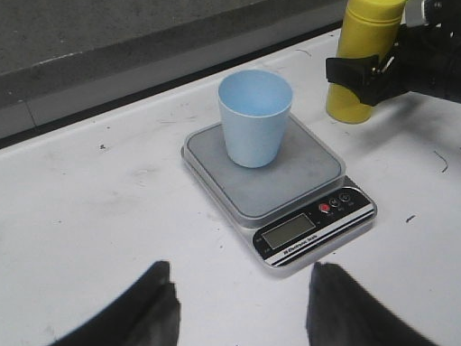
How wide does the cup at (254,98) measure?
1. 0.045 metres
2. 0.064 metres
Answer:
2. 0.064 metres
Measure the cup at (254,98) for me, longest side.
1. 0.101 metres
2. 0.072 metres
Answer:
1. 0.101 metres
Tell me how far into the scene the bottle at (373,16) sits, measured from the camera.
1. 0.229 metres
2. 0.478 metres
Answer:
2. 0.478 metres
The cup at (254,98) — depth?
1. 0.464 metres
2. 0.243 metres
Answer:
1. 0.464 metres
